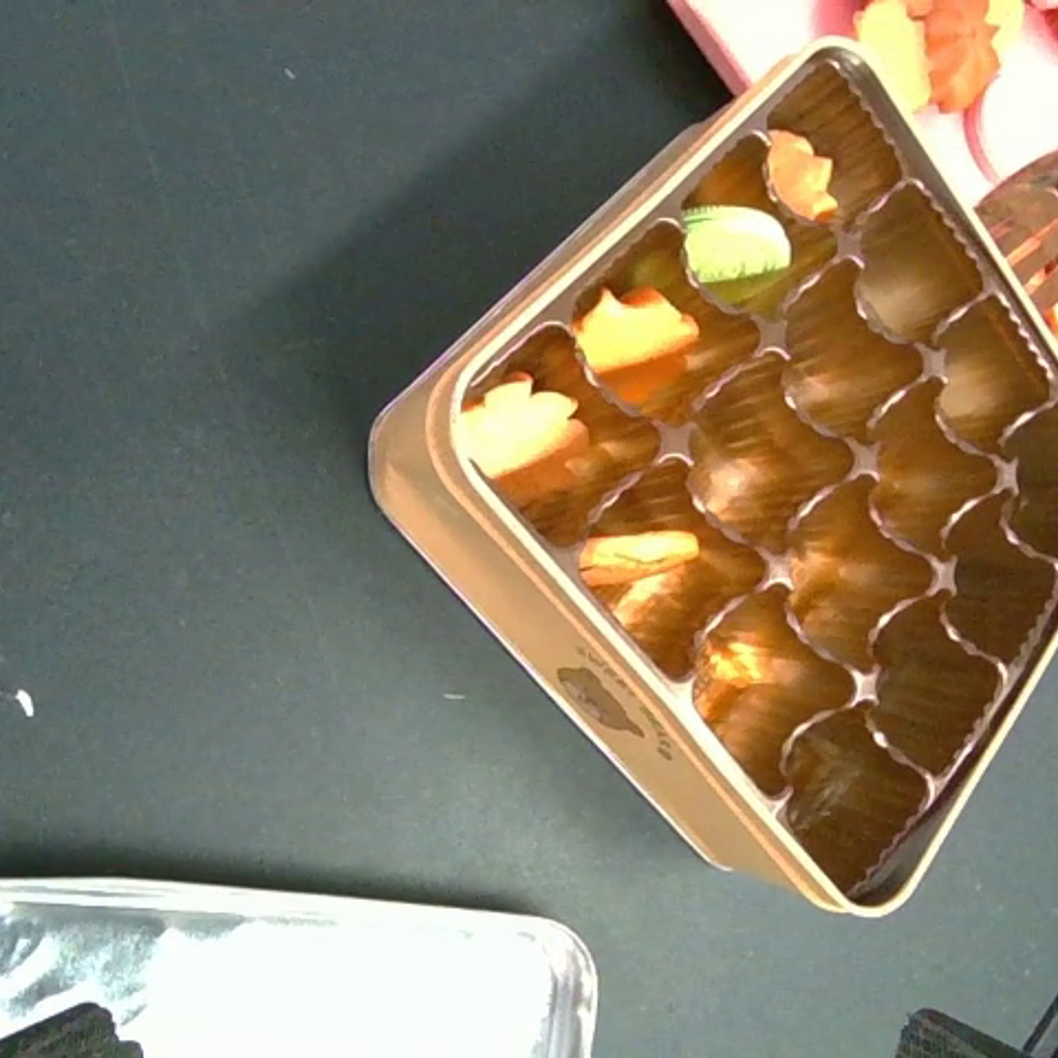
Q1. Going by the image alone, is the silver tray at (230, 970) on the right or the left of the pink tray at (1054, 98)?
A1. left

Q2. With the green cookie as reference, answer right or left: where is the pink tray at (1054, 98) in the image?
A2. right

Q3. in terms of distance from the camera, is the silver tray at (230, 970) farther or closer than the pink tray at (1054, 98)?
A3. closer

